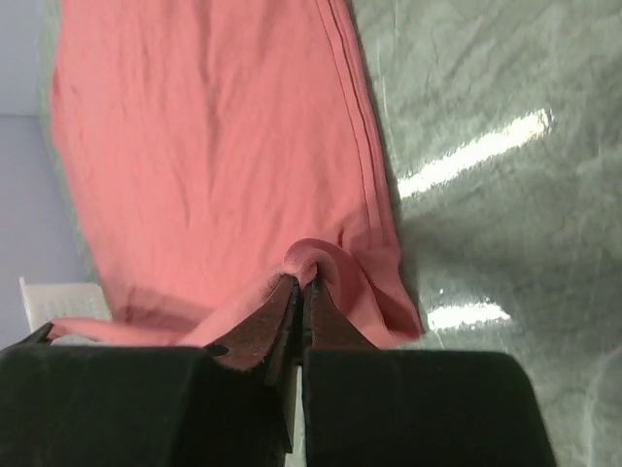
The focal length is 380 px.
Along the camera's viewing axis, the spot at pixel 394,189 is 0.159 m out.
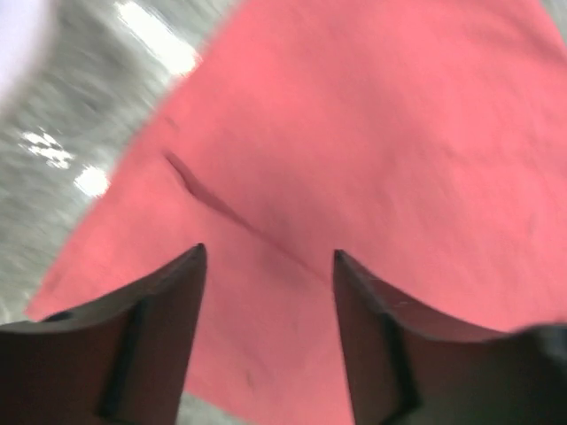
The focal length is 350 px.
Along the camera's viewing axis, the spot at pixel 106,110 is 0.201 m out.
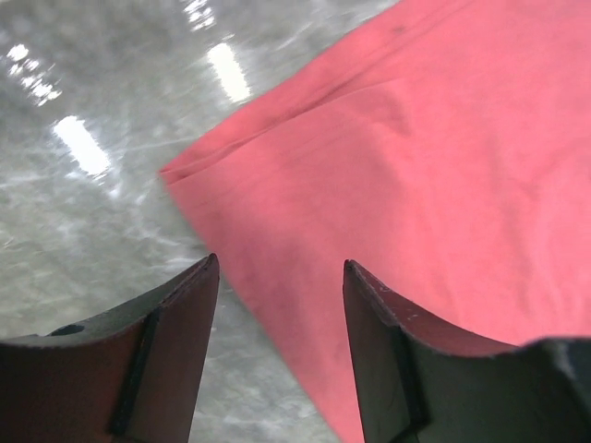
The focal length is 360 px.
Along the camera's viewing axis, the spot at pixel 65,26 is 0.155 m out.
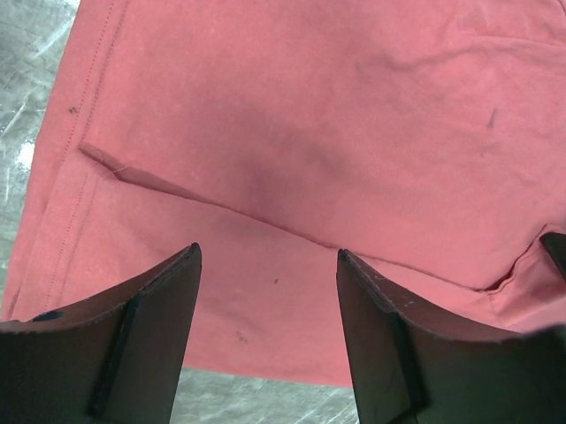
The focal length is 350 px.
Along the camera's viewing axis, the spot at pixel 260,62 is 0.206 m out.
